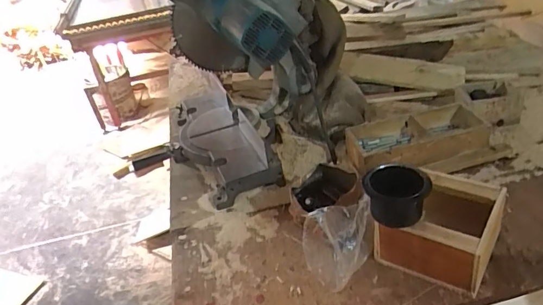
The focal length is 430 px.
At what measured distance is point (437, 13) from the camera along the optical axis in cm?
128.2

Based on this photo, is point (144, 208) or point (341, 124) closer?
point (341, 124)

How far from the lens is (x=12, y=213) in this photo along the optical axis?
6.953 ft

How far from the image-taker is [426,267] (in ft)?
2.233

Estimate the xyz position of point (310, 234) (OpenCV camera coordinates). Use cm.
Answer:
(7.0, 14.6, 76.6)

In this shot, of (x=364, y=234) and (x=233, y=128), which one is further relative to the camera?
(x=233, y=128)

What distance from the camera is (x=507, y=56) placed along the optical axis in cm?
116.1

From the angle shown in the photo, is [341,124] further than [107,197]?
No

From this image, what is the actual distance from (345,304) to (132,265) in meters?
1.289

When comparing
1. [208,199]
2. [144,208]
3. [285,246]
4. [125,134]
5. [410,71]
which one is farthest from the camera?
[125,134]

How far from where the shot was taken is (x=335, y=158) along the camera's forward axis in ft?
3.181

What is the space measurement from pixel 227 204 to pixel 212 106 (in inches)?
13.34

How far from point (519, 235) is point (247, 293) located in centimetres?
46.5

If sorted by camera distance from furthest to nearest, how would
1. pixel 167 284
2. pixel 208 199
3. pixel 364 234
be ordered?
pixel 167 284
pixel 208 199
pixel 364 234

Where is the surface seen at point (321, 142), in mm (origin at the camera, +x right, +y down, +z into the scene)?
(115, -23, 992)

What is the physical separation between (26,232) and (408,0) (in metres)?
1.995

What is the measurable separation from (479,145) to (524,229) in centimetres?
20.1

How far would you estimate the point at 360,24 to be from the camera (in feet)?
3.924

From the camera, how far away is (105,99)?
2.555 m

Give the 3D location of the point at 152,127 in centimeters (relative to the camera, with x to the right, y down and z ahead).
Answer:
(-67.2, -14.2, 244.2)

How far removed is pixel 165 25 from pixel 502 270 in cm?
191.9

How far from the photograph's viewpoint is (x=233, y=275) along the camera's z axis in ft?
2.499

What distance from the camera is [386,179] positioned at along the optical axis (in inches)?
27.05
